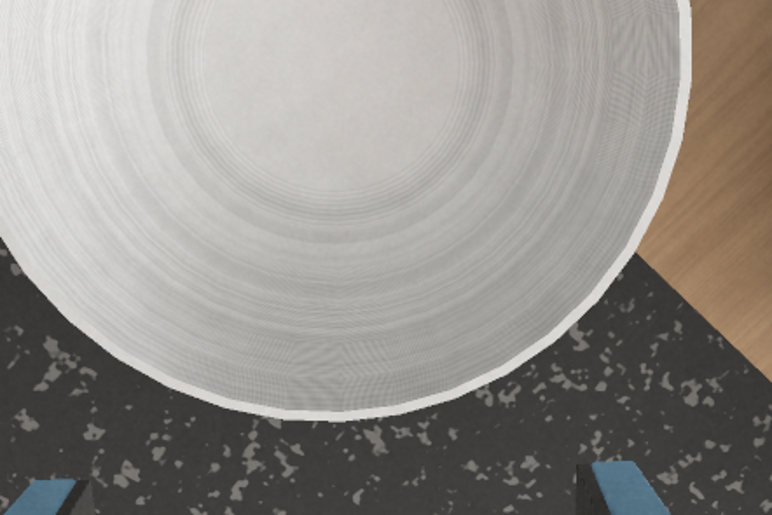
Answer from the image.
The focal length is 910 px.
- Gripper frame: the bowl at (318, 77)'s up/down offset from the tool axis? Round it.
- In the wrist view, the vertical jog that puts the tool tip in line with the bowl at (318, 77) is 4 cm up.
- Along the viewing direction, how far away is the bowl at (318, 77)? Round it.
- The distance from the camera to the bowl at (318, 77) is 28 cm.
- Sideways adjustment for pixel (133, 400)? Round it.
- The off-center distance of pixel (133, 400) from the gripper centerline is 8 cm left.
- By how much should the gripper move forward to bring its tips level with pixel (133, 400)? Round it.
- The remaining forward travel before the fingers are even with pixel (133, 400) is 17 cm.
